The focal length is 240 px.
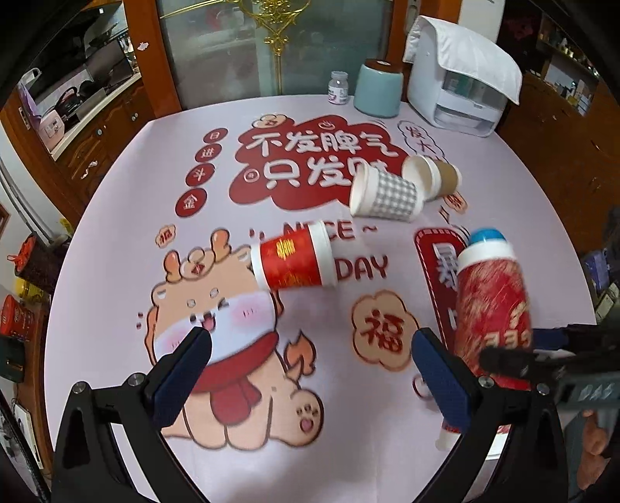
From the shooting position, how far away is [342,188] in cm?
35.3

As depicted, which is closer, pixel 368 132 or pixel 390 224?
pixel 390 224

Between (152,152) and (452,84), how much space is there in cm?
71.8

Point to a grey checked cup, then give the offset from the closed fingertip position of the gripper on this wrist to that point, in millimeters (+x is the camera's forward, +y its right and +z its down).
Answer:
[384, 197], offset (145, 93, -114)

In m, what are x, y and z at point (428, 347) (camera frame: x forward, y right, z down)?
(0.092, 0.053, 0.038)

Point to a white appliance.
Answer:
(457, 77)

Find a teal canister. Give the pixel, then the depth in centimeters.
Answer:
(378, 93), 42.3 centimeters

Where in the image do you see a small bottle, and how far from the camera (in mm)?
(338, 88), 468 mm

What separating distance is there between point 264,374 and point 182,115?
0.68 m

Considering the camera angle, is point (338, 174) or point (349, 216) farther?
point (338, 174)

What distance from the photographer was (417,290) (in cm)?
27.2

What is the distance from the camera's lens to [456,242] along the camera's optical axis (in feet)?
1.01

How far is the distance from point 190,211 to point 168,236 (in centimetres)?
5.2

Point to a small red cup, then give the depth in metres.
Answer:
[295,263], 0.225 metres

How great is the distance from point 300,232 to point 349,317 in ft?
0.35

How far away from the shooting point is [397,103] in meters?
0.46

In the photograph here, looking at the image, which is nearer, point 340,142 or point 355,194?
point 355,194

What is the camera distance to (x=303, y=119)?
46.2cm

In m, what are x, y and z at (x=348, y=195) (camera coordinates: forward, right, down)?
(0.345, 0.061, -0.101)

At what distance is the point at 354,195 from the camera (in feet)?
1.08

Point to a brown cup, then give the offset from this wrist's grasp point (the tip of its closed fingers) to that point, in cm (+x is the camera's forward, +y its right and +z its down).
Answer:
[434,178], offset (16.0, 18.0, -15.4)

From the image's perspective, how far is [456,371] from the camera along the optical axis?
7.0 cm

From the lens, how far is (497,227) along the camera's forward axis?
328mm
